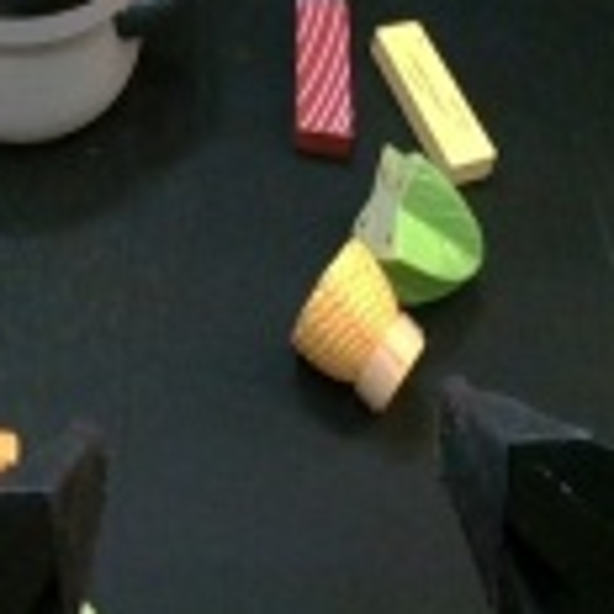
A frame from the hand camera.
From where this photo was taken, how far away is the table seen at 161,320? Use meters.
0.313
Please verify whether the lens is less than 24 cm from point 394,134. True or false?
False.
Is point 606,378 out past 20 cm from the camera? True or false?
True.
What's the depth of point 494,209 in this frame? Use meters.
0.376
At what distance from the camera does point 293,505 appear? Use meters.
0.287
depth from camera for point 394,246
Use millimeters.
315
